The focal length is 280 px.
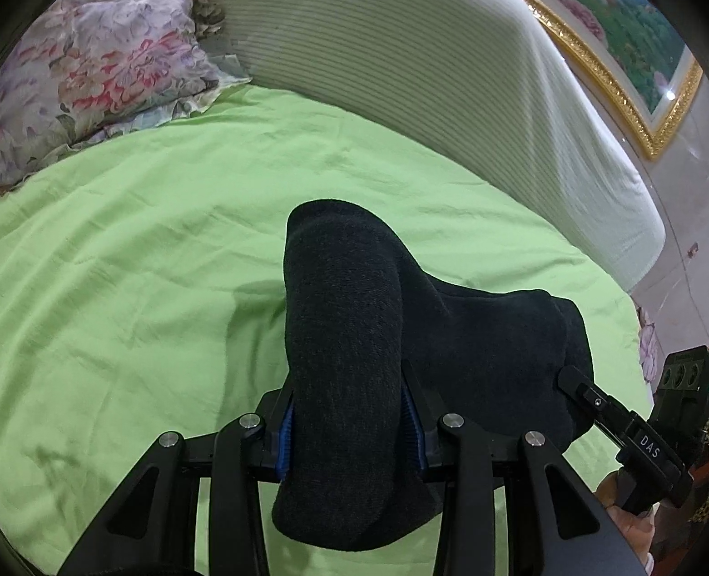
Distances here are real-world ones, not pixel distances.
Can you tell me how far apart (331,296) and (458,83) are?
1.377 feet

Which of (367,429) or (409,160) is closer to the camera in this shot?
(367,429)

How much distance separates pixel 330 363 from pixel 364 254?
48 mm

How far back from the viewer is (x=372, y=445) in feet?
0.262

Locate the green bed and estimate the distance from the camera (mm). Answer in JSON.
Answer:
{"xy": [130, 263], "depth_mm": 164}

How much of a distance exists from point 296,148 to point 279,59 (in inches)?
8.23

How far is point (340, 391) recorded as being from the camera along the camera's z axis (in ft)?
0.280

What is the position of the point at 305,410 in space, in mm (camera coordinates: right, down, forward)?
(-16, 40, 85)

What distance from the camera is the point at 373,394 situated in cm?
8.7

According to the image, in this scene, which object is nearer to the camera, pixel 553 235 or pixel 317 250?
pixel 317 250

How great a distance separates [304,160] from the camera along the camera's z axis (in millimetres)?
308

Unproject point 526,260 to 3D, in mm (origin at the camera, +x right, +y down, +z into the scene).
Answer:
(274, -46, 386)

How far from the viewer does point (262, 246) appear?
22.5 centimetres

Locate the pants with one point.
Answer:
[471,354]

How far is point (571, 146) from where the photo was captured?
1.233ft

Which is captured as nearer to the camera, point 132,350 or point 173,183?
point 132,350

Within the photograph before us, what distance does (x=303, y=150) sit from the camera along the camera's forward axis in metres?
0.315

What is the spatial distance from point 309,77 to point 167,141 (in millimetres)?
252

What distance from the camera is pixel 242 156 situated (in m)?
0.273
